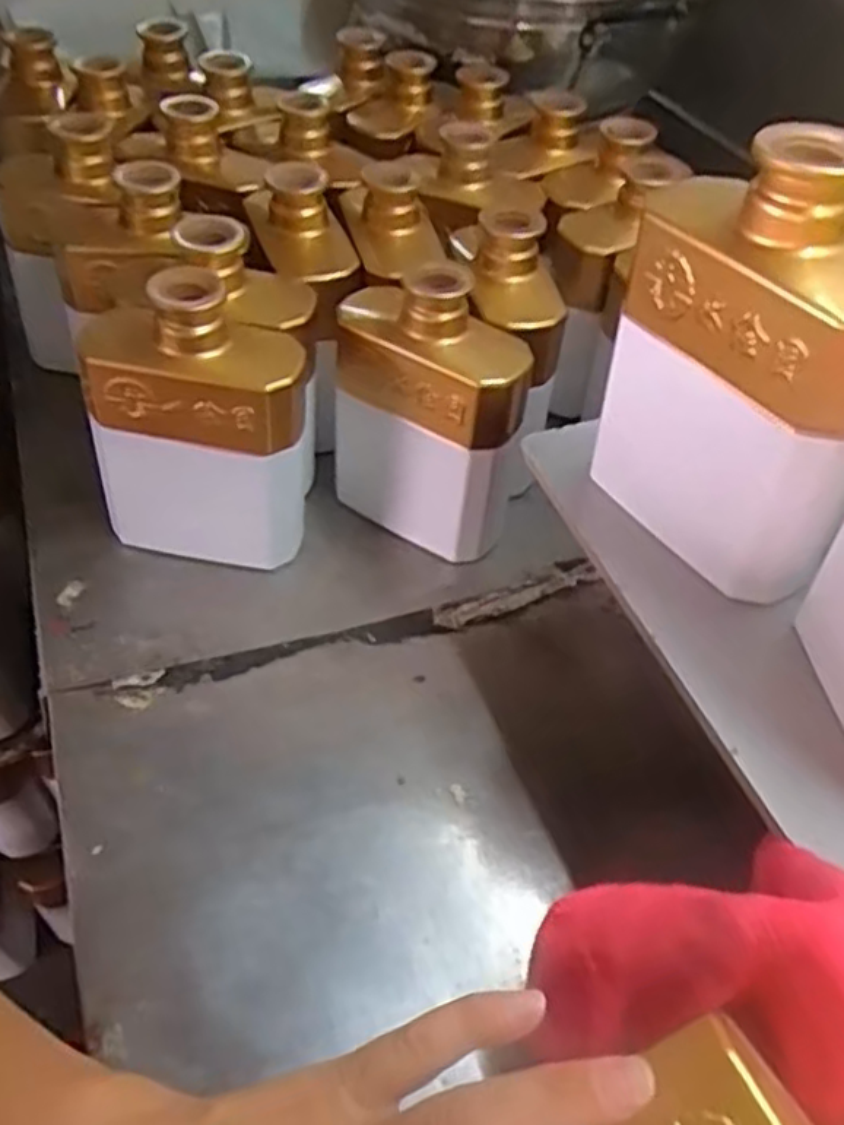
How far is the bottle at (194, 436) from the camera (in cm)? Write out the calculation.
Edges: (194, 267), (194, 560)
True size: about 16.3 cm
Apparent size = 560 - 267 = 293 px
Focal length: about 880 px
Depth = focal length * true size / apparent size = 880 * 16.3 / 293 = 49.0 cm
